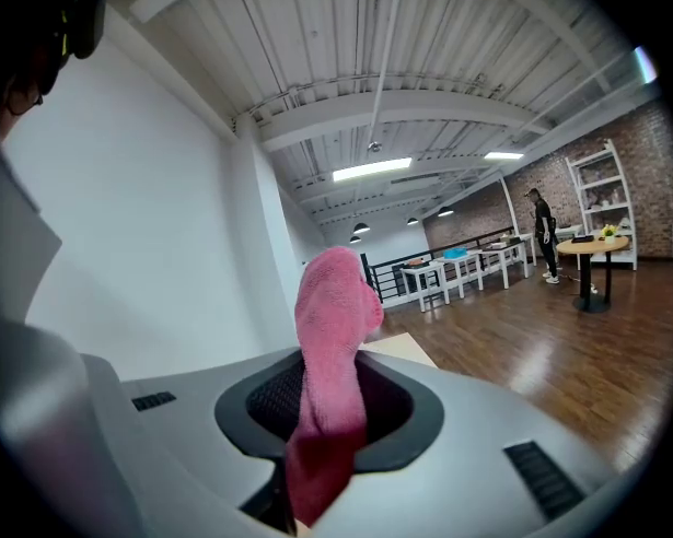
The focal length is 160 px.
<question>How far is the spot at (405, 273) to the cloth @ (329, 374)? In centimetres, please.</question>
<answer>351.0</answer>
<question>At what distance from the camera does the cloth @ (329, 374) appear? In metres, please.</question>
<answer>0.085</answer>
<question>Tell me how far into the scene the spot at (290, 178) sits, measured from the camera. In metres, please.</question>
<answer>2.777</answer>
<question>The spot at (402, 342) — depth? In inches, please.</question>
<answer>30.9</answer>
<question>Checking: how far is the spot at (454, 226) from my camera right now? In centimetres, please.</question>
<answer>460.3</answer>
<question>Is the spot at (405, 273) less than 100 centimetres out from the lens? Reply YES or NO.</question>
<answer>NO</answer>
